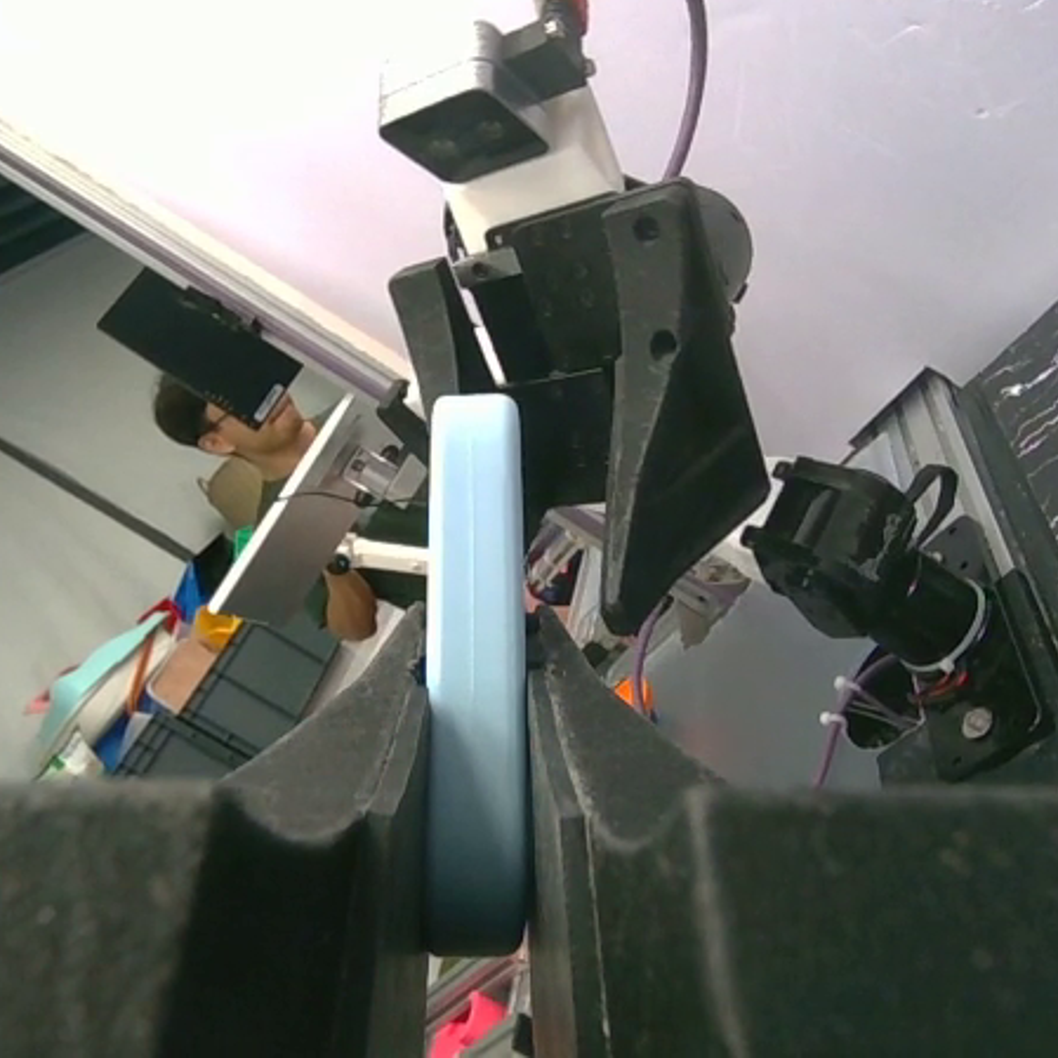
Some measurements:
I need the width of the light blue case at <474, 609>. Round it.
Looks like 1 cm.

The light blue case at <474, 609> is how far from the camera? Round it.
Roughly 11 cm from the viewpoint.

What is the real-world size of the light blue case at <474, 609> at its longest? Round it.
7 cm or so.

